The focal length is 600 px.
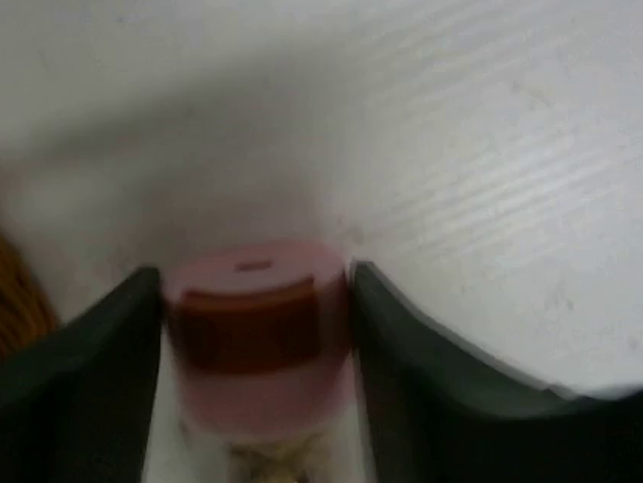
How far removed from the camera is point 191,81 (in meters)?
0.151

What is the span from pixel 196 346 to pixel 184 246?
0.047m

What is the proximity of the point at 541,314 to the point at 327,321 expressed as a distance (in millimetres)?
81

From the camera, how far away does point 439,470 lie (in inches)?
2.49

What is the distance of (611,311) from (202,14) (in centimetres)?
14.3

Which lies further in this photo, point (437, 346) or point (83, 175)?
point (83, 175)

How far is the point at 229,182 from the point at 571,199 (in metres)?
0.094

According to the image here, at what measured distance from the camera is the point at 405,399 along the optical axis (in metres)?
0.079

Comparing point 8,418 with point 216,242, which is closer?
point 8,418

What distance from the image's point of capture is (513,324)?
0.600 feet

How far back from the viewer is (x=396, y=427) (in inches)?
3.36

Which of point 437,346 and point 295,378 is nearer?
point 437,346

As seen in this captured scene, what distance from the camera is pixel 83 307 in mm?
173

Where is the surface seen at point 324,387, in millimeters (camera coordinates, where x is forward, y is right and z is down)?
(134, 0, 32)

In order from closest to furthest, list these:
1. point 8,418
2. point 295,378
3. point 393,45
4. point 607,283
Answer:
point 8,418 → point 295,378 → point 393,45 → point 607,283

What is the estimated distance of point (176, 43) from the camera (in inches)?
5.80

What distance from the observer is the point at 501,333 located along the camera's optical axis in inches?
7.24

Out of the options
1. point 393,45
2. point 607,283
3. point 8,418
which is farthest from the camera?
point 607,283

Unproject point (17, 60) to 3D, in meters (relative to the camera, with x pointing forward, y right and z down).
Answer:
(0.146, -0.078, -0.047)

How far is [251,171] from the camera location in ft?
0.528

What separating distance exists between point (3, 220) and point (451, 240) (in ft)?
0.413

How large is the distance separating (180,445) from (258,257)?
0.080 m

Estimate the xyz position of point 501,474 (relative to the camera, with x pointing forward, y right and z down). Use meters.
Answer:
(0.054, 0.015, 0.020)
